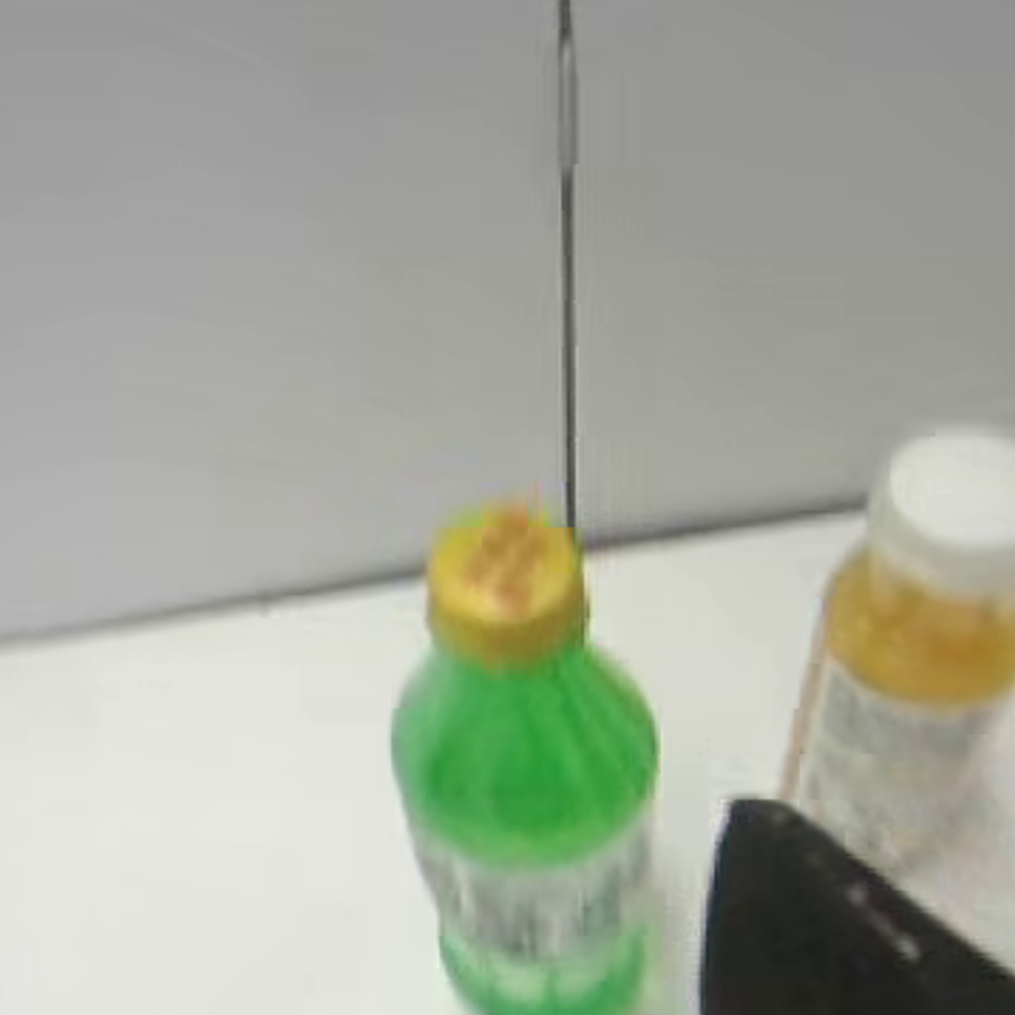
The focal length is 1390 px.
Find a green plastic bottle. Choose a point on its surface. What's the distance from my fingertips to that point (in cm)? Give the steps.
Where the fingertips would meet: at (334, 909), depth ≈ 12.0 cm
Green plastic bottle: at (528, 789), depth ≈ 30.8 cm
Ahead = object depth - fingertip depth = 30.8 - 12.0 = 18.8 cm
Right of the fingertips ≈ 4.7 cm
Down from the fingertips ≈ 2.4 cm
Distance = sqrt(ahead^2 + right^2 + down^2) = sqrt(18.8^2 + 4.7^2 + 2.4^2) = 19.5 cm
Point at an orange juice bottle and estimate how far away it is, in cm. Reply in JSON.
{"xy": [920, 653], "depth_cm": 35.8}
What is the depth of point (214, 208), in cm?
41.1
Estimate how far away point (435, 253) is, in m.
0.431
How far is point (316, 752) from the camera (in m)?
0.531
